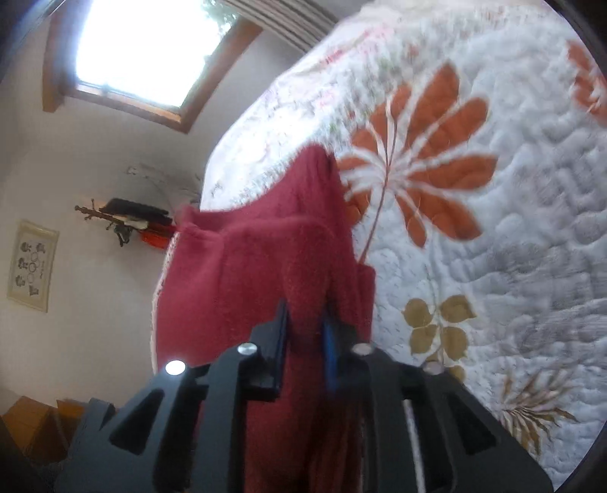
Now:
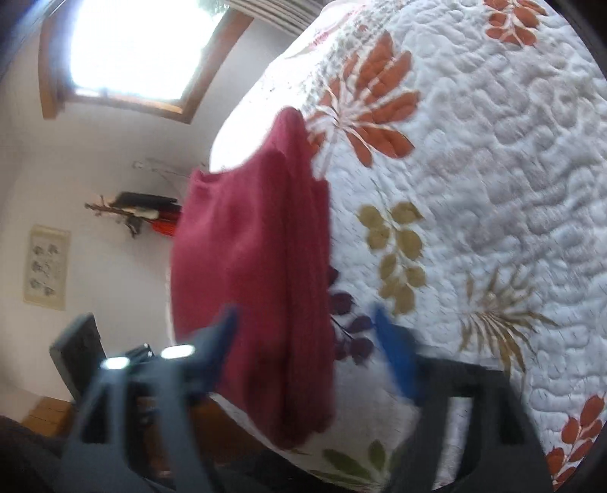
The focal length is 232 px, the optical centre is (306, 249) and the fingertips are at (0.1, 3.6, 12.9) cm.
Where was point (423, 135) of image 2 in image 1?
[497, 218]
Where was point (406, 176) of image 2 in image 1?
[465, 265]
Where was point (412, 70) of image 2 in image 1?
[489, 124]
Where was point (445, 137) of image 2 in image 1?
[522, 225]
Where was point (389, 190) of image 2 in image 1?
[442, 280]
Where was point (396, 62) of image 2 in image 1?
[464, 107]
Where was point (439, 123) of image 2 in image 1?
[518, 205]
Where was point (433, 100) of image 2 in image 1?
[514, 173]
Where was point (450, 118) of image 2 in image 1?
[530, 202]
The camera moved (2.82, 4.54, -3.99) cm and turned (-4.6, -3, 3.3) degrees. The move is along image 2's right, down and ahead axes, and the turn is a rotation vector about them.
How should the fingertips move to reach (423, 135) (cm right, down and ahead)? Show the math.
Match in image 1: (497, 218)
Lens distortion: too large to triangulate
Estimated depth ≈ 12.3 cm
Right of the camera ≈ 7.6 cm
Down from the camera ≈ -7.4 cm
From the fingertips = (right, down, depth) − fingertips = (7.6, -7.4, 12.3) − (0.1, 3.6, 12.9) = (7.5, -11.0, -0.6) cm
Between the fingers? no
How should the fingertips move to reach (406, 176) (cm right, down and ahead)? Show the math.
Match in image 1: (465, 265)
Lens distortion: too large to triangulate
Estimated depth ≈ 13.4 cm
Right of the camera ≈ 6.4 cm
Down from the camera ≈ -4.7 cm
From the fingertips = (right, down, depth) − fingertips = (6.4, -4.7, 13.4) − (0.1, 3.6, 12.9) = (6.3, -8.3, 0.5) cm
Between the fingers? no
